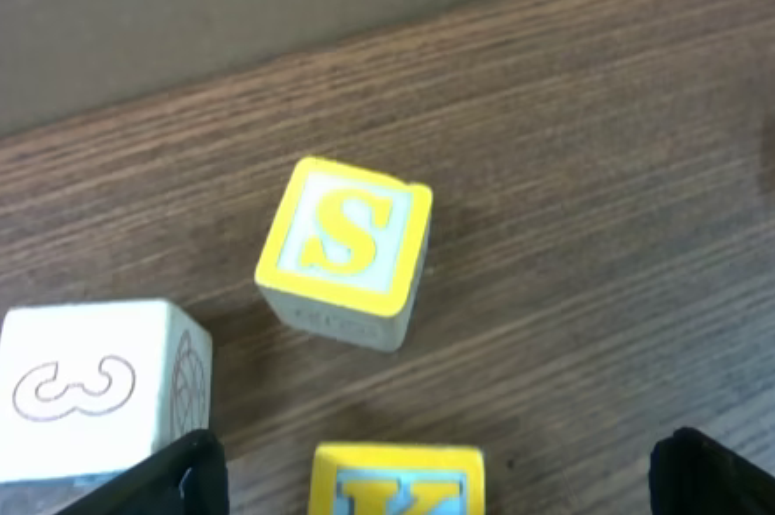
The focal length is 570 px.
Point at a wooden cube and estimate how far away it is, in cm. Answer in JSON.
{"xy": [341, 261], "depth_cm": 11.4}
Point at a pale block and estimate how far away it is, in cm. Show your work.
Pixel: (100, 393)
Opposite edges: (86, 303), (96, 475)
Apparent size = √((96 - 86)² + (475 - 303)²) = 172 px
True size ≈ 3.1 cm
Distance = focal length · true size / apparent size = 570 · 3.1 / 172 = 10.3 cm
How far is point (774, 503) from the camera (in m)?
0.068
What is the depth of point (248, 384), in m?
0.134
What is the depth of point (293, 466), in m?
0.128
